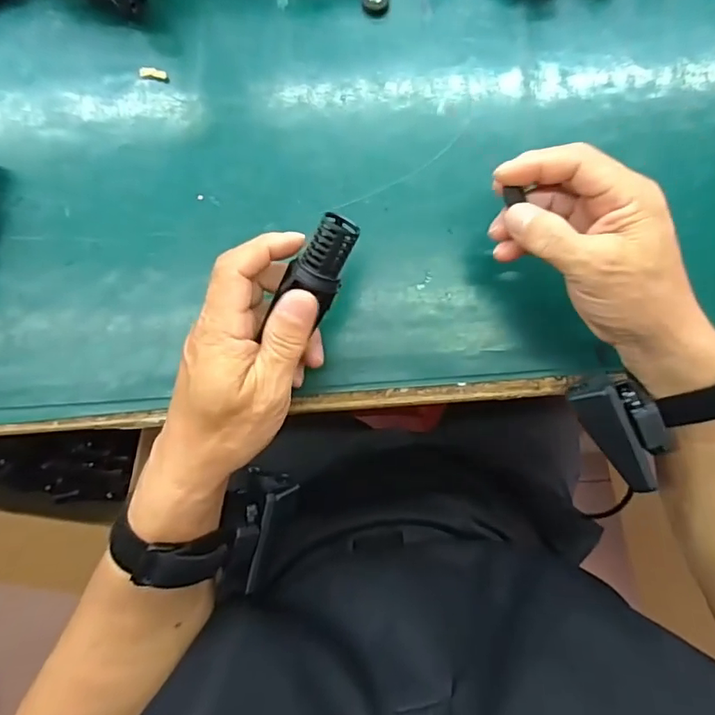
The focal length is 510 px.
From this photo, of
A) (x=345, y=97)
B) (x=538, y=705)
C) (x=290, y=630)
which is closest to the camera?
(x=538, y=705)

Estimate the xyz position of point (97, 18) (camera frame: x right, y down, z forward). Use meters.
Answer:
(-0.187, -0.248, 0.369)

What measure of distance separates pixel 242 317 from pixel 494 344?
0.180 meters

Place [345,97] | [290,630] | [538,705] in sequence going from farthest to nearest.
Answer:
[345,97]
[290,630]
[538,705]

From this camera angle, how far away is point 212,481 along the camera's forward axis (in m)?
0.303

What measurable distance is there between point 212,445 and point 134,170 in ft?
0.695

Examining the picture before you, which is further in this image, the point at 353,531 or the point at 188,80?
the point at 353,531

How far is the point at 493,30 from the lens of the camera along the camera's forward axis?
35.6 cm

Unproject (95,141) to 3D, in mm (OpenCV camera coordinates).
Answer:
(-183, -155, 370)

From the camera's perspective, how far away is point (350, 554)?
0.409m

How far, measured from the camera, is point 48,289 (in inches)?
14.81

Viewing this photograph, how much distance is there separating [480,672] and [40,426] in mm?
307

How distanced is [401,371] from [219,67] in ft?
0.846

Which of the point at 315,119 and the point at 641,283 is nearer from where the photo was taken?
the point at 641,283

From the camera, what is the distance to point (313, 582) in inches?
14.75

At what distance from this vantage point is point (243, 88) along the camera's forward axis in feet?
1.194

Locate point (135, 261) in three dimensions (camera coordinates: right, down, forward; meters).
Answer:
(-0.151, -0.069, 0.371)

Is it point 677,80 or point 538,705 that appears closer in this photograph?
point 538,705

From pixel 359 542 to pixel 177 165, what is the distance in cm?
31.2

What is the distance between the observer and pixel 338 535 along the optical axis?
1.438 ft

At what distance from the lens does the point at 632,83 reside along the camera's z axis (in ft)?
1.141

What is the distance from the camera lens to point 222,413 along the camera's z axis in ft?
0.929

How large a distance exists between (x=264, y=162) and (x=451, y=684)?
1.083ft
